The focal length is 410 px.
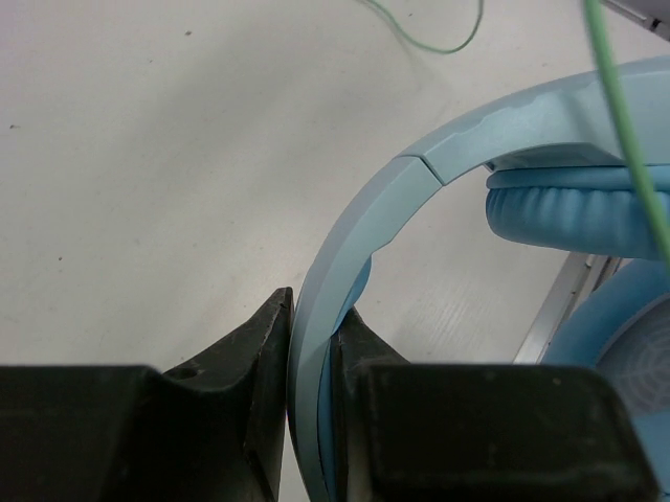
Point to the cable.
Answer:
(628, 137)

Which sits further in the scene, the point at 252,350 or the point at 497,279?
the point at 497,279

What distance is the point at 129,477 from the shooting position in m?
0.036

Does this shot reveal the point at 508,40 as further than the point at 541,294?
Yes

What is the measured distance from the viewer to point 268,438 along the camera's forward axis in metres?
0.086

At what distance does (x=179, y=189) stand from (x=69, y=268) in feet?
0.399

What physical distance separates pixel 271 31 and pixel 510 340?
0.426 meters

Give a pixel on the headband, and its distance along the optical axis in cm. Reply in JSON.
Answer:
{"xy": [419, 168], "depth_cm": 9.9}

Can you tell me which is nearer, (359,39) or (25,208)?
(25,208)

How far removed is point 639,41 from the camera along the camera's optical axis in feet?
1.740

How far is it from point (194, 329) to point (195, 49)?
0.314 metres

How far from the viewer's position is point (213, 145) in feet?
1.386

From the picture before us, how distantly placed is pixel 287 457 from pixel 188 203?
0.816 ft

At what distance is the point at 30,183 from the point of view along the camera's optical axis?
15.39 inches

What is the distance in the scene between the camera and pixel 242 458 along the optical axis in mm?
64

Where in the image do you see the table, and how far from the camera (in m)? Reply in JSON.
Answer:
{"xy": [158, 157], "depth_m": 0.413}

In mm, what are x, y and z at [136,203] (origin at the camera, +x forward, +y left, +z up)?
(395, 184, 50)

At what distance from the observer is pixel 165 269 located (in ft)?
1.240

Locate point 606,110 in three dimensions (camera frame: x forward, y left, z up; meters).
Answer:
(0.096, -0.066, 0.034)

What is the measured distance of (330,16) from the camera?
0.493 m
